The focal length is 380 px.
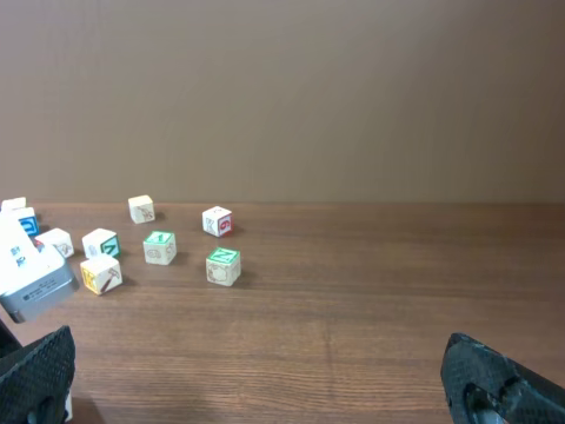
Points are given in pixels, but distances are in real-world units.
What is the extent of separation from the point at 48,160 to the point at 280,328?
0.476 metres

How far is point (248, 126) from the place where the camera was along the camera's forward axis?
59.0 cm

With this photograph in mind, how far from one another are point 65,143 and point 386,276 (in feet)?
1.689

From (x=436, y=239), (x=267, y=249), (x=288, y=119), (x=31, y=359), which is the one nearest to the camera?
(x=31, y=359)

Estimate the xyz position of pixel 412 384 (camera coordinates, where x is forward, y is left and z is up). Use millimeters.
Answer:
(316, -105, -140)

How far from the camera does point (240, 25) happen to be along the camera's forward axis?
52.9 centimetres

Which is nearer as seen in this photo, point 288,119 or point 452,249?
point 452,249

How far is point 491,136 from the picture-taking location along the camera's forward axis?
621 mm

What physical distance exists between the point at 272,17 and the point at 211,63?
10.7cm

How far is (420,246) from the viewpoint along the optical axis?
519mm

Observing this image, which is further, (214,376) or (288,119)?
(288,119)

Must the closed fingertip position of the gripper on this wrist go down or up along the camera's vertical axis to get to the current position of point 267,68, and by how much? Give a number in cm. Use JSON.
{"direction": "up", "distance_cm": 24.4}

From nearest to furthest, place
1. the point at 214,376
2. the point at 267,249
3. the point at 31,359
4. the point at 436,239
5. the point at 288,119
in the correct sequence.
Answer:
the point at 31,359
the point at 214,376
the point at 267,249
the point at 436,239
the point at 288,119

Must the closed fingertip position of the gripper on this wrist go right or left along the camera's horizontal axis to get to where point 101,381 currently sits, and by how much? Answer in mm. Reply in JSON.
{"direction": "left", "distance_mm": 142}

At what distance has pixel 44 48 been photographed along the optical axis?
1.712 ft

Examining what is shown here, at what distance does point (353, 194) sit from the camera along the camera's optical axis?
2.131ft

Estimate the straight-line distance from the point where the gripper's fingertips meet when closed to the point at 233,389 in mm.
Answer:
237

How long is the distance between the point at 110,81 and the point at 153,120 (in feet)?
0.269

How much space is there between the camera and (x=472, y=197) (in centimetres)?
66.4

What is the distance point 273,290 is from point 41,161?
1.464ft

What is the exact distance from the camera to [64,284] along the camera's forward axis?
0.227m

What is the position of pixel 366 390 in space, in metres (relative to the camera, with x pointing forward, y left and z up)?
(0.309, -0.067, -0.143)

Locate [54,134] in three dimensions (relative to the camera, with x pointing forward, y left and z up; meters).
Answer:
(0.573, 0.357, 0.121)

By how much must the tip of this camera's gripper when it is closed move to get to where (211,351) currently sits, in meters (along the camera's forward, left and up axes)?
(0.244, 0.058, -0.090)

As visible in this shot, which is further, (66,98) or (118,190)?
(118,190)

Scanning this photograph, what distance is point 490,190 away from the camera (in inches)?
26.01

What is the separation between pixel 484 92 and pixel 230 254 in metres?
0.459
